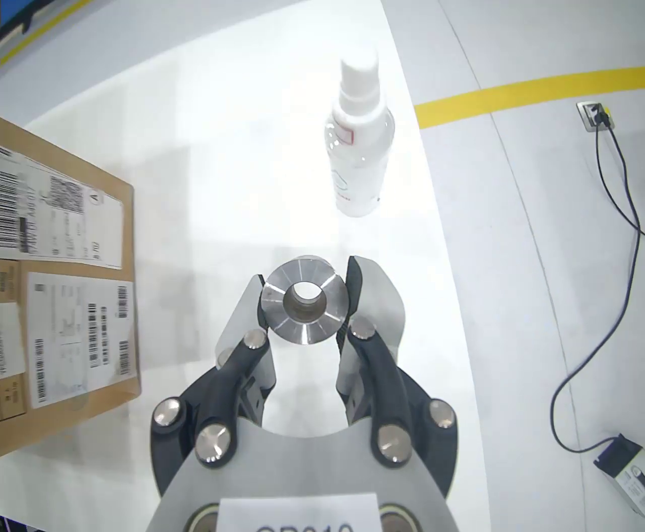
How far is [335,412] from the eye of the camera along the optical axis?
0.22 metres

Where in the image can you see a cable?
(633, 271)

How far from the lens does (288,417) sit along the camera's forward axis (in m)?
0.23

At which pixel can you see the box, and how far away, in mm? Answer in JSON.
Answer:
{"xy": [65, 282], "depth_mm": 190}

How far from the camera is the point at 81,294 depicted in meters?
0.20

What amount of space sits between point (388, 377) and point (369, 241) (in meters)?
0.17

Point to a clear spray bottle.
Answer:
(359, 146)

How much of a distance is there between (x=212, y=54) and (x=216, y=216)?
7.88 inches

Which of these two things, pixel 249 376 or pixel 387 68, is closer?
pixel 249 376

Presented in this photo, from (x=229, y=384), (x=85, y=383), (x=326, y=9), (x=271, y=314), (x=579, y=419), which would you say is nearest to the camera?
(x=229, y=384)

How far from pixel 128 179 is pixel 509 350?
96.5cm

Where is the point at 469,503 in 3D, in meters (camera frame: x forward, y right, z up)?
(0.193, 0.128, -0.198)

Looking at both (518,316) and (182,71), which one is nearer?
(182,71)

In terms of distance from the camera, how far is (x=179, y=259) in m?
0.26

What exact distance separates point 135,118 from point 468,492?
51.6 centimetres

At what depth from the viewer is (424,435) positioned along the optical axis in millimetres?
65

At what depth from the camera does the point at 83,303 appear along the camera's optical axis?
206 millimetres

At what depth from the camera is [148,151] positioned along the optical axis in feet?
0.90

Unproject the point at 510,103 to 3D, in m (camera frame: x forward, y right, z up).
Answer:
(0.819, 0.696, 0.594)

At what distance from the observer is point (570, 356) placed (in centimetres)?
67.5
